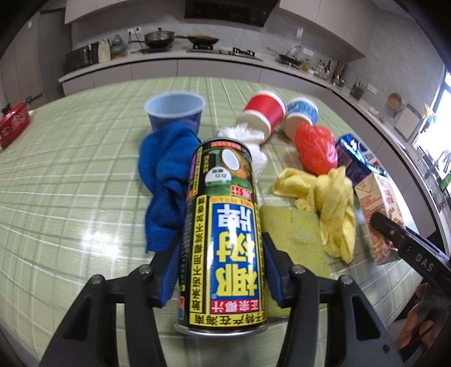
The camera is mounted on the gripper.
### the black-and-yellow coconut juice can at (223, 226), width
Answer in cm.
4.4 cm

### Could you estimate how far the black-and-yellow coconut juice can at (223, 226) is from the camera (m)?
0.087 m

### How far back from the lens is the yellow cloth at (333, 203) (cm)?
14.3 cm

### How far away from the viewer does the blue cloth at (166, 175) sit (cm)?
14.6 cm

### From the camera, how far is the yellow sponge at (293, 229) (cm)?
14.8 cm

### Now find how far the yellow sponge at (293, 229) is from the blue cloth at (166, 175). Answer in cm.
12.5 cm

